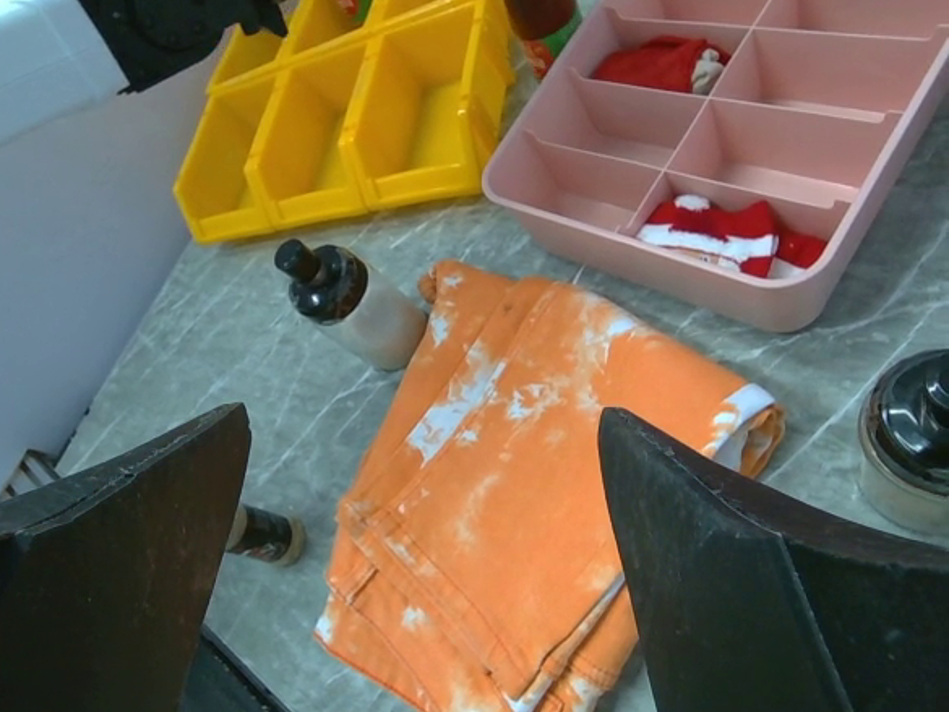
**Am I closer to the orange cloth at (479, 600) or to the pink tray at (810, 125)?**
The orange cloth is the closer one.

**How far is the bottle at (338, 292) from my fingertips?**
It measures 32.0 cm.

